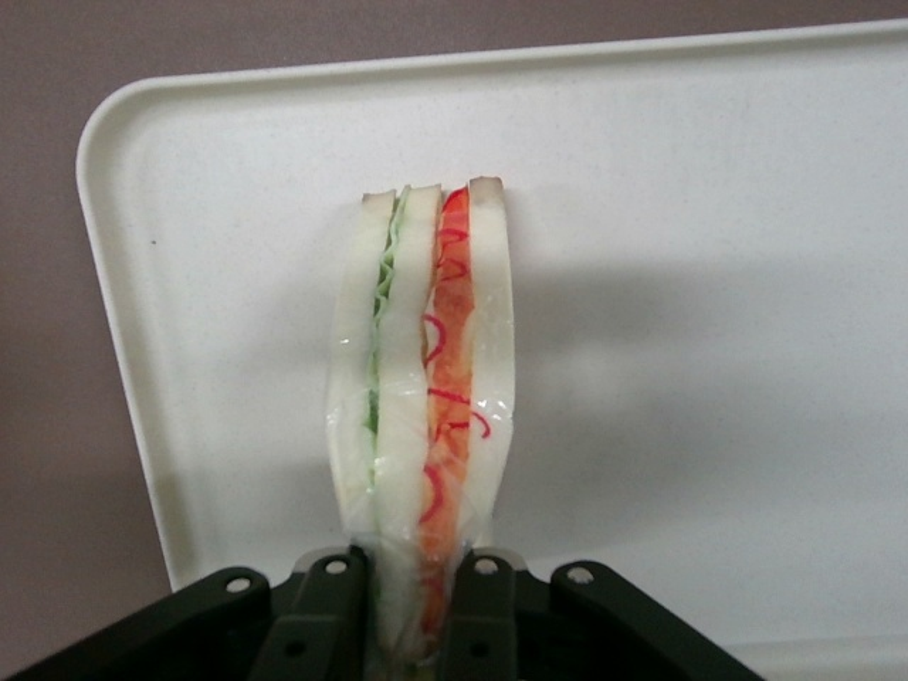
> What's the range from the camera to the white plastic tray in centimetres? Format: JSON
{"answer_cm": 20}
